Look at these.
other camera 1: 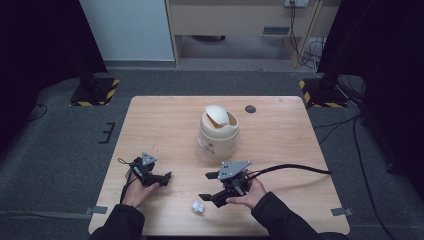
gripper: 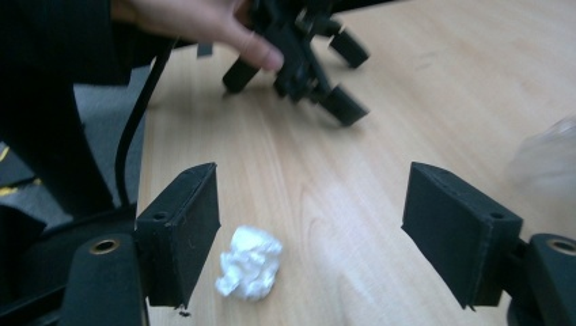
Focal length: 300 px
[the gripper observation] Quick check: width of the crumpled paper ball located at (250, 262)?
Around 3.4 centimetres, I'd say.
